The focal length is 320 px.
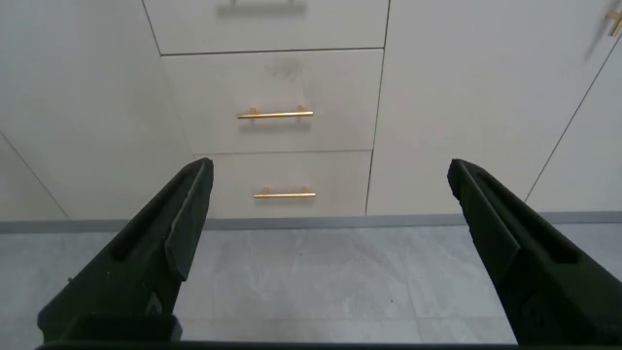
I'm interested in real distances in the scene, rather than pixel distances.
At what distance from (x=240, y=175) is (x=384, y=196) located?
36.1 centimetres

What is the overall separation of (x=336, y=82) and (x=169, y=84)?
0.317m

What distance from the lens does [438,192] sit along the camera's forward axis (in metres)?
0.799

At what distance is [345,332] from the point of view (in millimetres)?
730

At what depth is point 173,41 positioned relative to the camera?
1.781 ft

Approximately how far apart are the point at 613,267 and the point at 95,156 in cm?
135.9

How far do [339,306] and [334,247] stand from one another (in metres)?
0.165

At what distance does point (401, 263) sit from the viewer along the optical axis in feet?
2.762

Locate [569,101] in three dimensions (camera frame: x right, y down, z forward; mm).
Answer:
(518, -148, 619)

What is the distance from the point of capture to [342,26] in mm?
524

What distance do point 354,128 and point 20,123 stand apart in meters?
0.713

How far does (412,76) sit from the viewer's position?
0.583m

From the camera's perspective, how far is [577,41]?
1.749ft

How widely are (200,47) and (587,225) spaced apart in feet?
3.793

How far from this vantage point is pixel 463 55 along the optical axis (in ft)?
1.823

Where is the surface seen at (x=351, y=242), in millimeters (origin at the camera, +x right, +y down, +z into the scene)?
(120, 189, 895)

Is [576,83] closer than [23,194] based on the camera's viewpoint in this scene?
Yes

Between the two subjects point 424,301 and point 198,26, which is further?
point 424,301

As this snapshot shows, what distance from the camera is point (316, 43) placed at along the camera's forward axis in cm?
54.2

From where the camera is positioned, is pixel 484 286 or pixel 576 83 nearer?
pixel 576 83

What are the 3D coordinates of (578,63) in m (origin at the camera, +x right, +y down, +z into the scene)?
(0.486, -0.202, 0.560)
